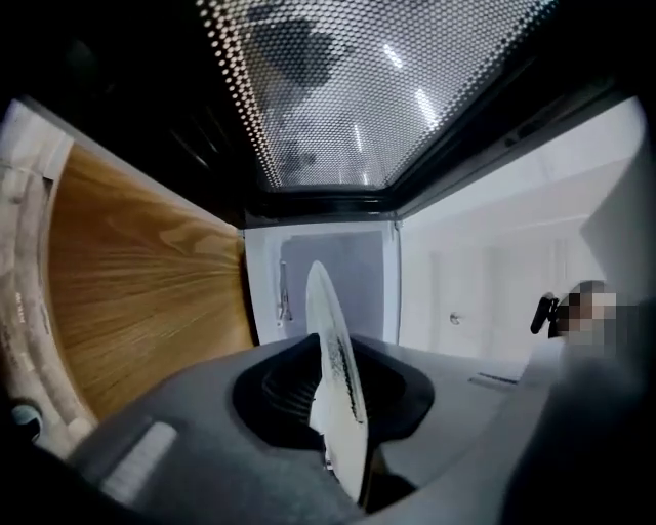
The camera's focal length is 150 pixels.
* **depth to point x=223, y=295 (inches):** 6.7
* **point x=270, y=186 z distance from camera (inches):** 5.2
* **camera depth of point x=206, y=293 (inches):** 5.3
